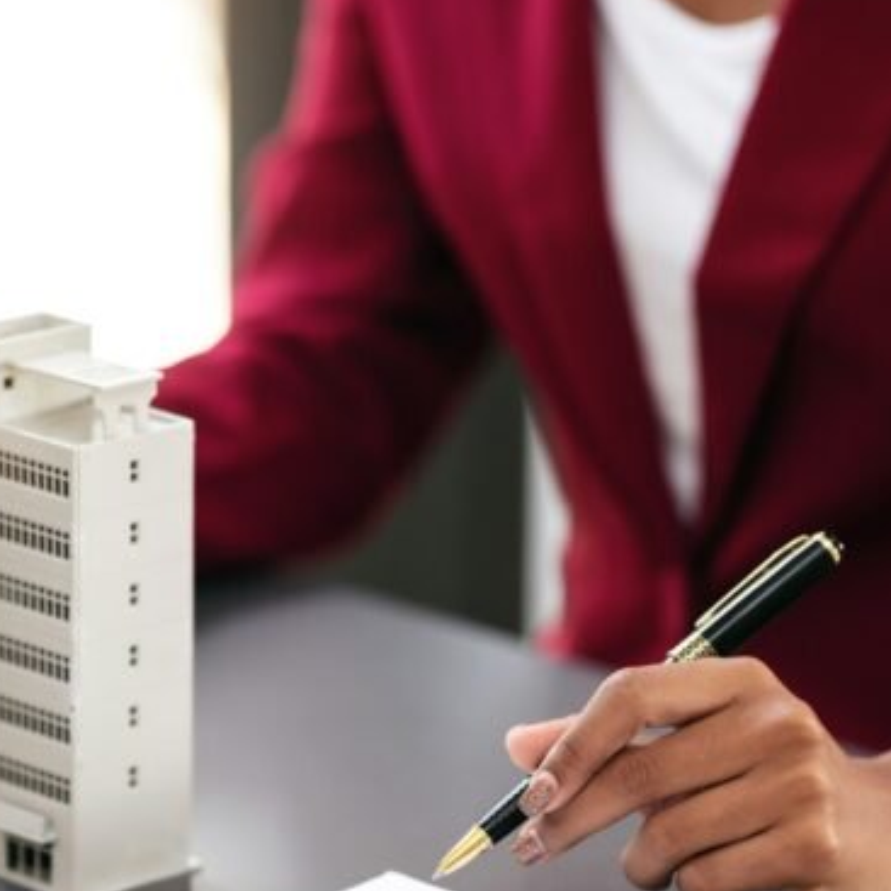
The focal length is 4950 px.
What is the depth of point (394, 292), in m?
1.925
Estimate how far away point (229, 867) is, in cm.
147.3
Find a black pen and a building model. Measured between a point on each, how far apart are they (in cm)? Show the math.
Black pen: pixel (693, 647), depth: about 142.6 cm
Building model: pixel (3, 630), depth: about 143.7 cm
Difference in the image plane: about 20.0 cm
Depth difference = 143.7 - 142.6 = 1.1 cm
Straight-line distance = sqrt(difference in the image plane^2 + depth difference^2) = sqrt(20.0^2 + 1.1^2) = 20.0 cm
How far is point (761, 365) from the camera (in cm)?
172.6
